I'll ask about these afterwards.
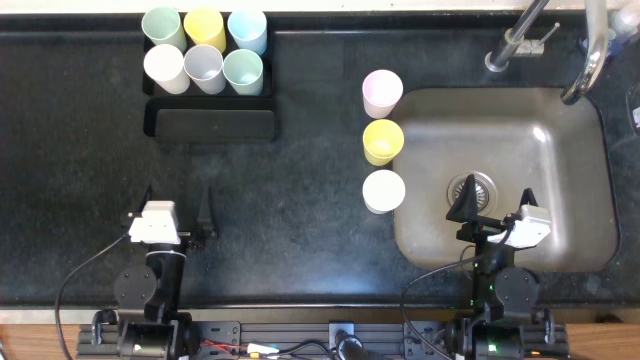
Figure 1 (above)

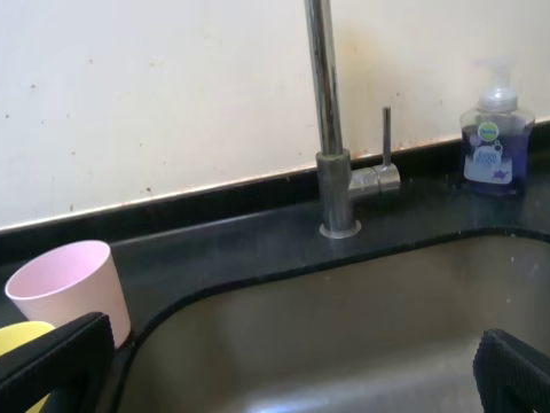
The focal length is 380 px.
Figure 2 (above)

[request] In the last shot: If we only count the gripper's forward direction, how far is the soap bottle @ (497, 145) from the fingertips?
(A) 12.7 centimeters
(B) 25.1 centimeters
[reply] B
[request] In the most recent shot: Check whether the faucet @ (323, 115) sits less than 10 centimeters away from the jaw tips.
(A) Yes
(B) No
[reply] B
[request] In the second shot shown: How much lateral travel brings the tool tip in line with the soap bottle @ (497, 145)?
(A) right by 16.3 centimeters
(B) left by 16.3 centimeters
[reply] A
